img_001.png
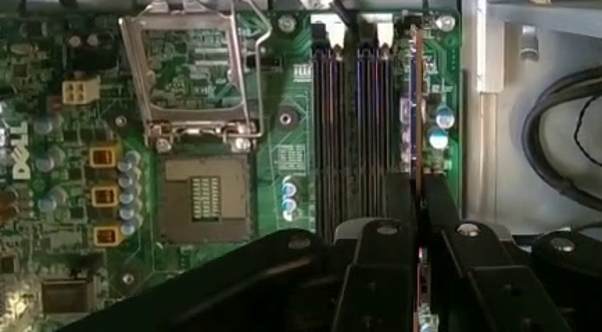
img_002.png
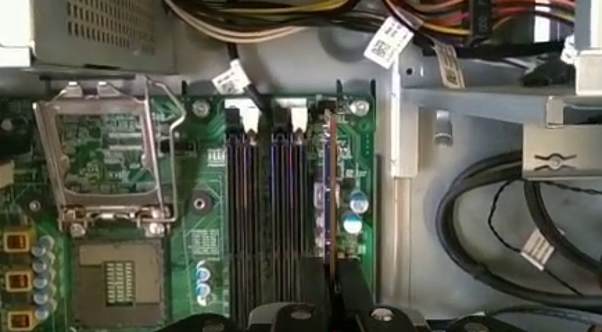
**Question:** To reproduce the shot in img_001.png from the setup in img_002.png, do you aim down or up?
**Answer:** down

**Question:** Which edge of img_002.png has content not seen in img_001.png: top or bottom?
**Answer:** top

